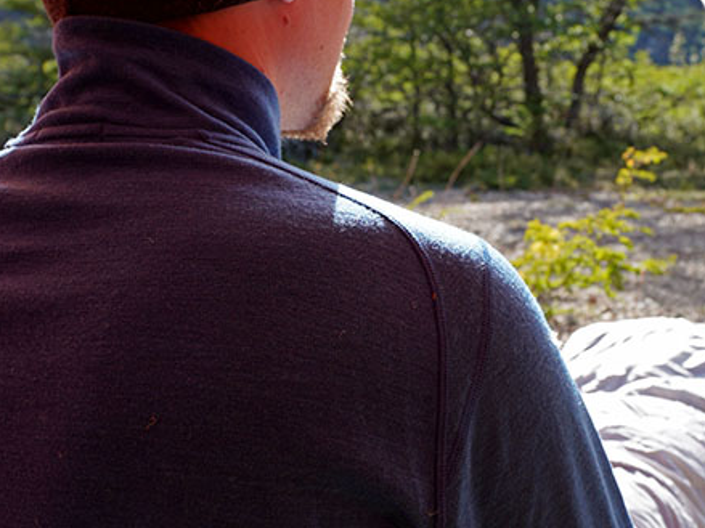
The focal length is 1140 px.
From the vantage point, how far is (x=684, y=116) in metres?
8.19

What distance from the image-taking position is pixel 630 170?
409 cm

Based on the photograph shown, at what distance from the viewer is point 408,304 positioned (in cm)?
74

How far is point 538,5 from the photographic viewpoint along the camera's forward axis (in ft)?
28.6

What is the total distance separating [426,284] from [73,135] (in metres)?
0.30

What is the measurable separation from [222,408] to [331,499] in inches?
3.7

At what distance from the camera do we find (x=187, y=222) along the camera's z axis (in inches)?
29.6

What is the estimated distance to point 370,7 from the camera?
9.24 m

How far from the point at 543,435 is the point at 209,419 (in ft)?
0.77

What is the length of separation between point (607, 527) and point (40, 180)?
1.66 ft

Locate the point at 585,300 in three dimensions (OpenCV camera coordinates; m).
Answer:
(0.95, 0.15, 4.57)

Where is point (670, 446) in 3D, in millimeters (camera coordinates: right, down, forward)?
(598, 344, 2089)

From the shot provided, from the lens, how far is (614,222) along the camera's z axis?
409 centimetres

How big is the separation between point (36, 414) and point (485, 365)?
0.29 metres

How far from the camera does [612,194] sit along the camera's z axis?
691 centimetres

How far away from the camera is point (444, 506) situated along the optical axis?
2.55 ft

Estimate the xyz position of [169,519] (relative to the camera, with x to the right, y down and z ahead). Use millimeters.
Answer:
(-112, 160, 743)

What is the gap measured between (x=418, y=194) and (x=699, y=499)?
16.8 ft
